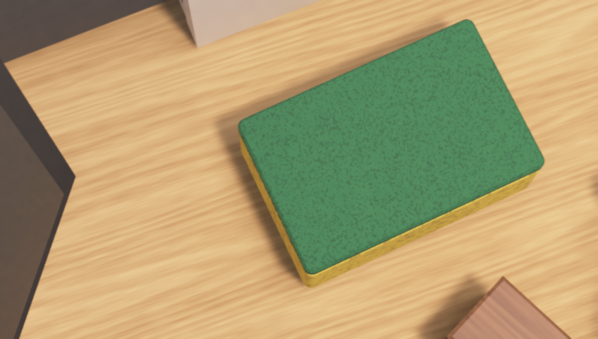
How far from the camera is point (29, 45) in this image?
1.931 ft

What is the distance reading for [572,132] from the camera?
0.605m

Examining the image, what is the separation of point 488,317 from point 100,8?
0.650ft

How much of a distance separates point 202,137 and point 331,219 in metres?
0.079

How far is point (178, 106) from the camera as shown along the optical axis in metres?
0.606

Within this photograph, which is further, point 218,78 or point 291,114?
point 218,78

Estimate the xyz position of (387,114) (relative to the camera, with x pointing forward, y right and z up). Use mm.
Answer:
(564, 35, 22)

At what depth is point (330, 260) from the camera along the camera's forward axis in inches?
21.66

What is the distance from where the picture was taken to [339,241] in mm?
552

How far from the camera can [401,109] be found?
56.4 cm

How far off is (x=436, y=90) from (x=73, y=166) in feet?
0.509

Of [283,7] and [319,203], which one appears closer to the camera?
[319,203]

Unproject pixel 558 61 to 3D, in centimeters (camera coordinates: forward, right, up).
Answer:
(61.2, 11.1, 4.6)

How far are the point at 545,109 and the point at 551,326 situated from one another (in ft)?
0.359

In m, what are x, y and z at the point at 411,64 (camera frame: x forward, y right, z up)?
(0.569, 0.045, 0.041)

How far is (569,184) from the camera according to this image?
600 millimetres

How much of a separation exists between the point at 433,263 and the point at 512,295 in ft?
0.188

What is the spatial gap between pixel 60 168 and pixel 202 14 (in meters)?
0.124

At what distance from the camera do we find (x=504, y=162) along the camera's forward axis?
56.0 cm

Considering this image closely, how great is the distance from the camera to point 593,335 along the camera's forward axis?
585mm
